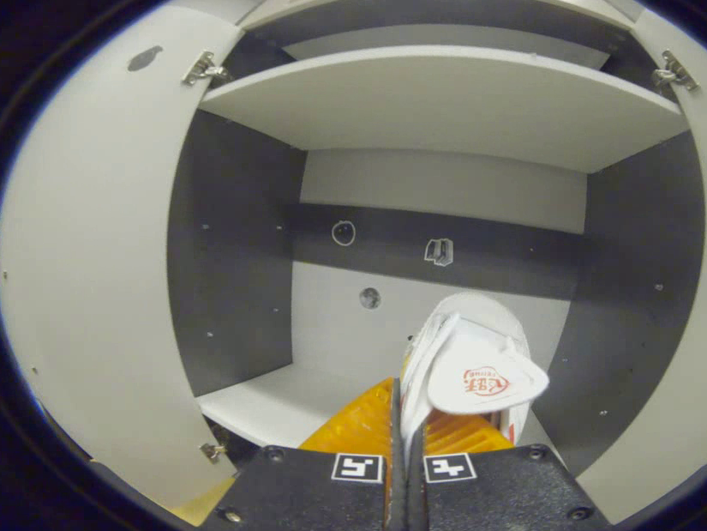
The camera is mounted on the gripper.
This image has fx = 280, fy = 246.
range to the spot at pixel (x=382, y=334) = 451 mm
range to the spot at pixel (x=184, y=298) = 283 mm
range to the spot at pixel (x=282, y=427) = 294 mm
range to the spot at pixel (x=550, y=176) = 318 mm
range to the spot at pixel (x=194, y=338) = 297 mm
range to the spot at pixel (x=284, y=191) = 442 mm
